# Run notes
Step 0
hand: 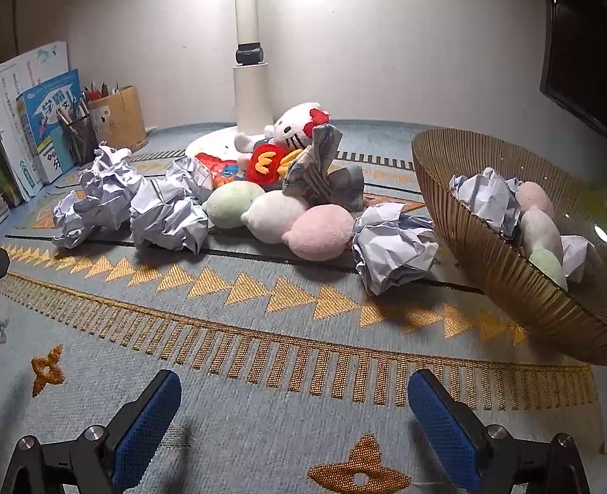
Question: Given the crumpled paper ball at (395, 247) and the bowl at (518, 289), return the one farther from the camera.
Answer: crumpled paper ball

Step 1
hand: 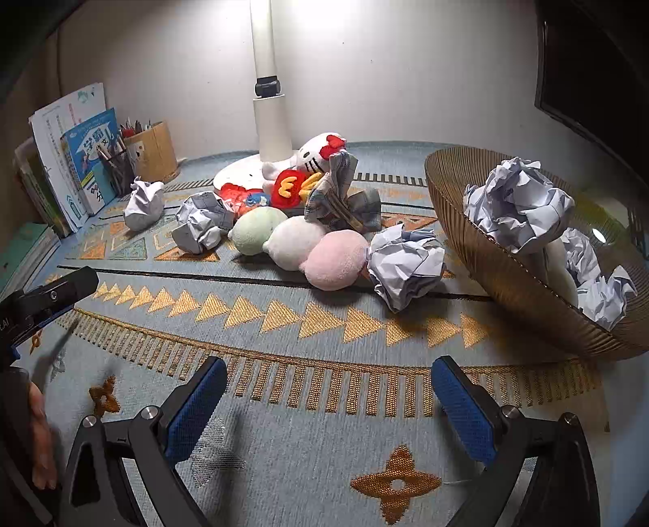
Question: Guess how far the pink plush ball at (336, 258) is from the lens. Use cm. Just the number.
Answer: 16.6

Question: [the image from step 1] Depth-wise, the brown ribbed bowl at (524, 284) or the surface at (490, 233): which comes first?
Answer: brown ribbed bowl at (524, 284)

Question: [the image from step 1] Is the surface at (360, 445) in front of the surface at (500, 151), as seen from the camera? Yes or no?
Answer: yes

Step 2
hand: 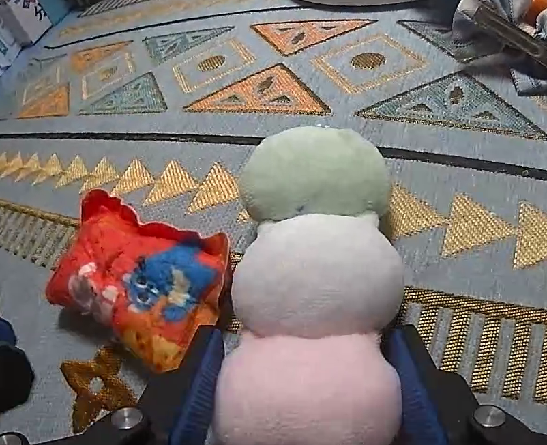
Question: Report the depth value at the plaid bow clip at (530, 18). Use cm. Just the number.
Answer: 15.4

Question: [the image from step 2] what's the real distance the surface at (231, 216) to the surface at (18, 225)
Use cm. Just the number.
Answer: 14.6

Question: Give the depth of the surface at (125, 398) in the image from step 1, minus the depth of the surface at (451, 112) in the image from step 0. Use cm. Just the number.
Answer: -23.2

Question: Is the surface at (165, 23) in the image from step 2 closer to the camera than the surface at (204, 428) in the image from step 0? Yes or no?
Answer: no

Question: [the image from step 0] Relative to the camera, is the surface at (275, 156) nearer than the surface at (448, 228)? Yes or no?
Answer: no

